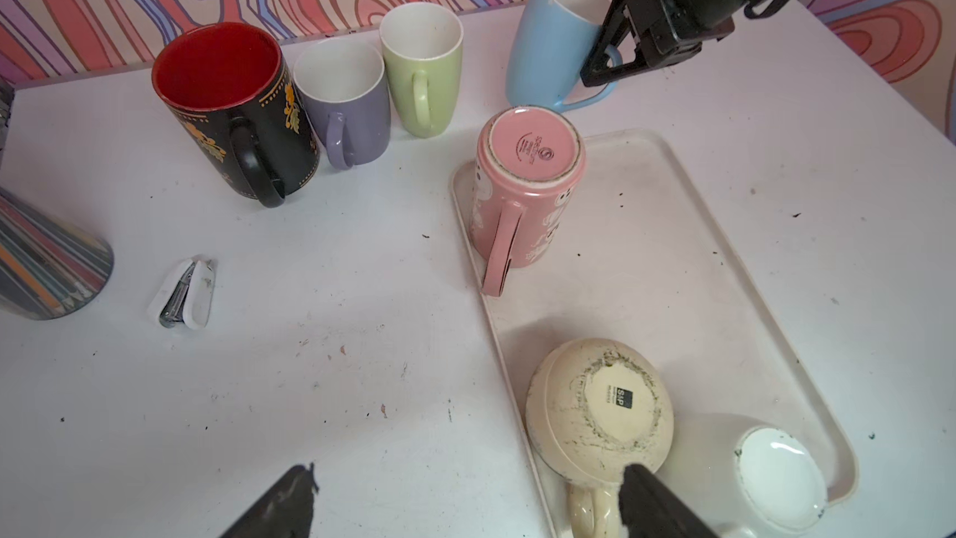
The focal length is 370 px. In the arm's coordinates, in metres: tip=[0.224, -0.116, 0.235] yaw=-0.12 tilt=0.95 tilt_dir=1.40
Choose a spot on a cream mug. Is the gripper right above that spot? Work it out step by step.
Cream mug: pixel (598, 402)
Spot straight below the gripper: (445, 489)
Error right in the picture ~ 0.096 m
Error up in the picture ~ 0.046 m
Picture right, in the arm's axes = (cos(yaw), sin(yaw)) = (cos(-0.12), sin(-0.12)) = (0.993, -0.120)
Picture up, in the arm's axes = (-sin(yaw), cos(yaw)) = (0.120, 0.993)
Move = error right * picture right + error up * picture up = 0.096 * (0.993, -0.120) + 0.046 * (0.120, 0.993) = (0.101, 0.034) m
New position = tip + move = (0.224, -0.116) + (0.101, 0.034) = (0.325, -0.082) m
Length of the move = sqrt(0.101**2 + 0.034**2) = 0.107 m
Lined up (within 0.02 m)? 0.107 >= 0.02, so no
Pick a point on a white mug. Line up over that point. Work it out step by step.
White mug: pixel (738, 469)
Spot straight below the gripper: (445, 489)
Error right in the picture ~ 0.168 m
Error up in the picture ~ 0.008 m
Picture right, in the arm's axes = (cos(yaw), sin(yaw)) = (cos(-0.12), sin(-0.12)) = (0.993, -0.120)
Picture up, in the arm's axes = (-sin(yaw), cos(yaw)) = (0.120, 0.993)
Move = error right * picture right + error up * picture up = 0.168 * (0.993, -0.120) + 0.008 * (0.120, 0.993) = (0.168, -0.012) m
New position = tip + move = (0.224, -0.116) + (0.168, -0.012) = (0.392, -0.128) m
Length of the move = sqrt(0.168**2 + (-0.012)**2) = 0.168 m
Lined up before the move (within 0.02 m)? 0.168 >= 0.02, so no
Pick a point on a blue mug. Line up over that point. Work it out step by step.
Blue mug: pixel (565, 10)
Spot straight below the gripper: (445, 489)
Error right in the picture ~ 0.091 m
Error up in the picture ~ 0.329 m
Picture right, in the arm's axes = (cos(yaw), sin(yaw)) = (cos(-0.12), sin(-0.12)) = (0.993, -0.120)
Picture up, in the arm's axes = (-sin(yaw), cos(yaw)) = (0.120, 0.993)
Move = error right * picture right + error up * picture up = 0.091 * (0.993, -0.120) + 0.329 * (0.120, 0.993) = (0.130, 0.316) m
New position = tip + move = (0.224, -0.116) + (0.130, 0.316) = (0.354, 0.200) m
Length of the move = sqrt(0.130**2 + 0.316**2) = 0.342 m
Lined up before the move (within 0.02 m)? 0.342 >= 0.02, so no
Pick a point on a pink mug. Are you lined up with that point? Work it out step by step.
Pink mug: pixel (532, 150)
Spot straight below the gripper: (445, 489)
Error right in the picture ~ 0.062 m
Error up in the picture ~ 0.218 m
Picture right, in the arm's axes = (cos(yaw), sin(yaw)) = (cos(-0.12), sin(-0.12)) = (0.993, -0.120)
Picture up, in the arm's axes = (-sin(yaw), cos(yaw)) = (0.120, 0.993)
Move = error right * picture right + error up * picture up = 0.062 * (0.993, -0.120) + 0.218 * (0.120, 0.993) = (0.088, 0.209) m
New position = tip + move = (0.224, -0.116) + (0.088, 0.209) = (0.312, 0.093) m
Length of the move = sqrt(0.088**2 + 0.209**2) = 0.227 m
Lined up (within 0.02 m)? 0.227 >= 0.02, so no
